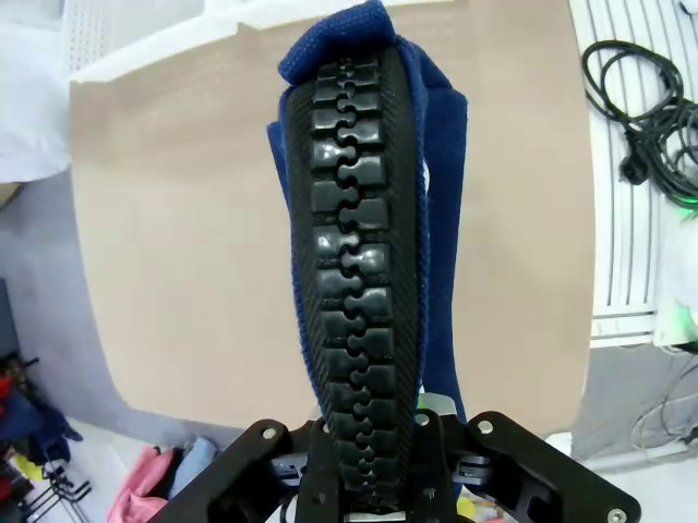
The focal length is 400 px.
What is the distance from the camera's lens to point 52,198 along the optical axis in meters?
1.61

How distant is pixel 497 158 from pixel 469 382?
216 millimetres

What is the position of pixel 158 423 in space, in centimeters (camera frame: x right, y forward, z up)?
(-99.1, 176.1, -80.1)

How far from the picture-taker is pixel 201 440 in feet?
5.40

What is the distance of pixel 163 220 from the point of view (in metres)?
0.41

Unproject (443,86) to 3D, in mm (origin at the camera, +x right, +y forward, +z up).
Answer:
(32, 124, 62)

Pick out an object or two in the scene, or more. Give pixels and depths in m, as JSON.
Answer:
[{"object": "table", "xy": [175, 240], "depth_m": 0.407}]

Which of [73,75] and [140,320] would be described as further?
[140,320]

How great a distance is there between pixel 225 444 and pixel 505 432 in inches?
73.60

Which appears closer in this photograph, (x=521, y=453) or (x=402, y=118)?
(x=402, y=118)

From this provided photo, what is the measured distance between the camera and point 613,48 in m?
0.37

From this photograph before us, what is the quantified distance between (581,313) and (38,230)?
93.63 inches

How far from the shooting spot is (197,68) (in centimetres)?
35.8

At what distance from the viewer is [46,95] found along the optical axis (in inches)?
18.15

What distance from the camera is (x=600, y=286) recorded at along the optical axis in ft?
1.47

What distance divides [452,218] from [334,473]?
9.2cm

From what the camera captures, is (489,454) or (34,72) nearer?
(489,454)

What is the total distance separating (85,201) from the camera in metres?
0.43
